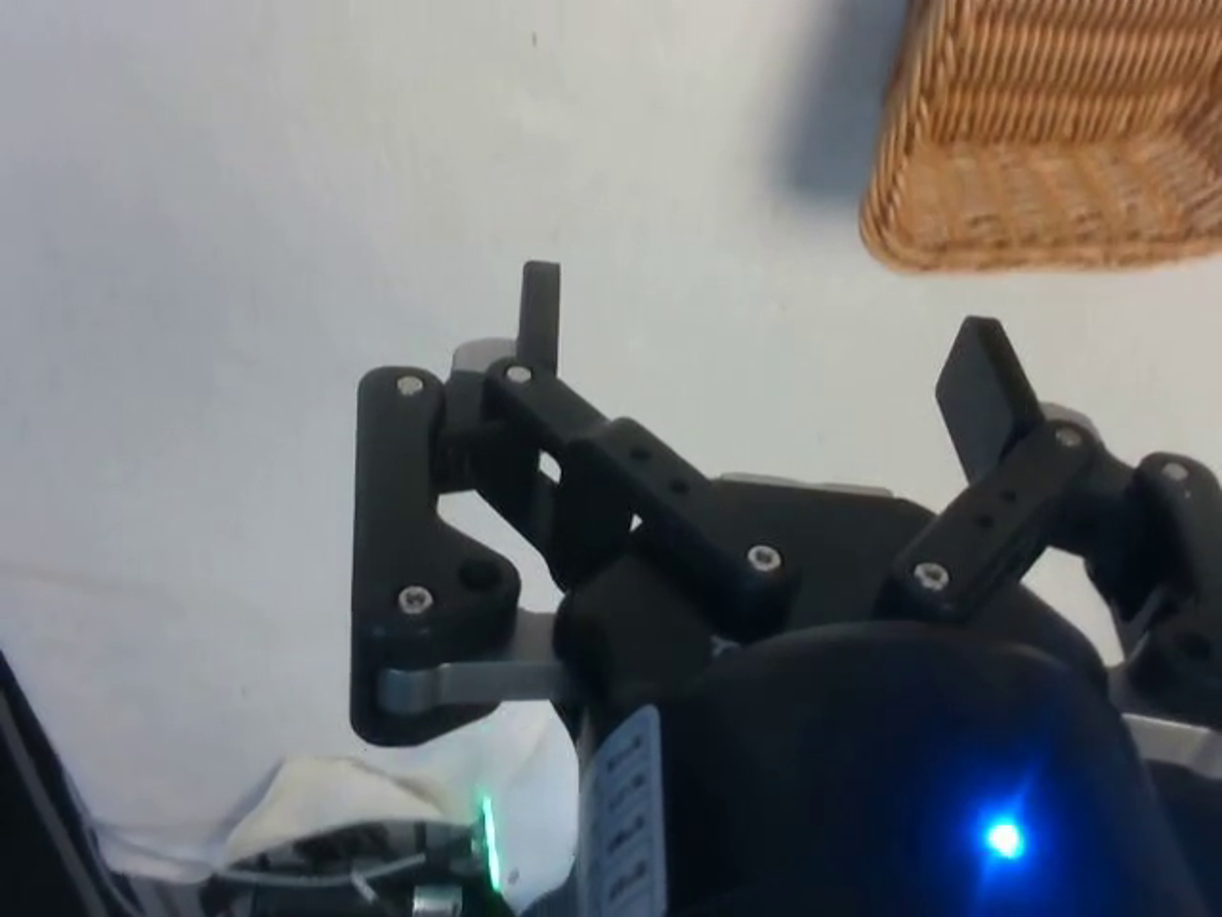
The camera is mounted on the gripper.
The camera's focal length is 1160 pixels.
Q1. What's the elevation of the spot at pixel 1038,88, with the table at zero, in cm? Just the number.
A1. 2

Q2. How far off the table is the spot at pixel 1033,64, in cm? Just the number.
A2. 2

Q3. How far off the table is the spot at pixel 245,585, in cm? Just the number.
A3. 0

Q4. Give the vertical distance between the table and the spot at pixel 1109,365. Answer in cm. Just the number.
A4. 0

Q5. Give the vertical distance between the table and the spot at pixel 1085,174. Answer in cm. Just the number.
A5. 3

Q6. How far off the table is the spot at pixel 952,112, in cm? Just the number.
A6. 2

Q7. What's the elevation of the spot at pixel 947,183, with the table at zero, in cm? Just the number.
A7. 3

